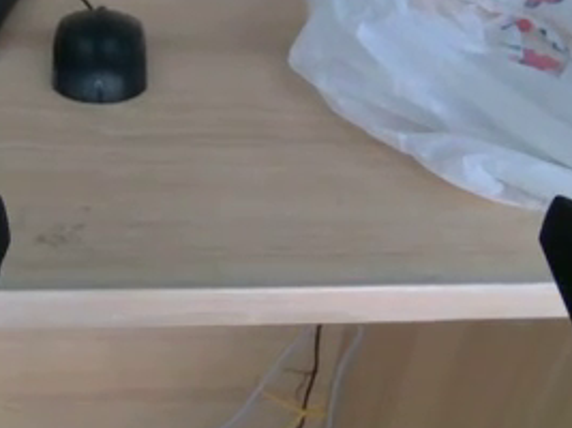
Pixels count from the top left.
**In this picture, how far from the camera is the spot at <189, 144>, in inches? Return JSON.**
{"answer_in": 13.5}

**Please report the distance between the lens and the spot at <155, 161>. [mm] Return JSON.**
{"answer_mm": 324}

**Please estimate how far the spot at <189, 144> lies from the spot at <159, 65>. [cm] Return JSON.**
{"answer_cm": 9.6}

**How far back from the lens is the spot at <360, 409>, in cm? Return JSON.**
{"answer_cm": 87.9}

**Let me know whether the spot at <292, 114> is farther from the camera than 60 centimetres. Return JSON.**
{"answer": false}

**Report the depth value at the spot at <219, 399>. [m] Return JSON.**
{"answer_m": 0.987}

